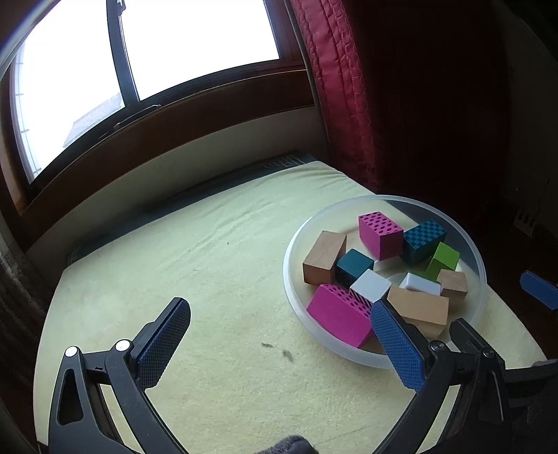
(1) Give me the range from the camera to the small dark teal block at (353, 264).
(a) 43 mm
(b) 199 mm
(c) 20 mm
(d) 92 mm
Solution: b
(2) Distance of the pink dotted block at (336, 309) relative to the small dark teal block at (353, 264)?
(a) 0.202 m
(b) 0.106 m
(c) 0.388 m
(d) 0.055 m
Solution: d
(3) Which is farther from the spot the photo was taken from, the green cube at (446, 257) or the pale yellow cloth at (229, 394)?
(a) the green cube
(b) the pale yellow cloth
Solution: a
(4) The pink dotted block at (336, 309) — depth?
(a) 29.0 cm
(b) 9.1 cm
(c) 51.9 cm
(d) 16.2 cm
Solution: d
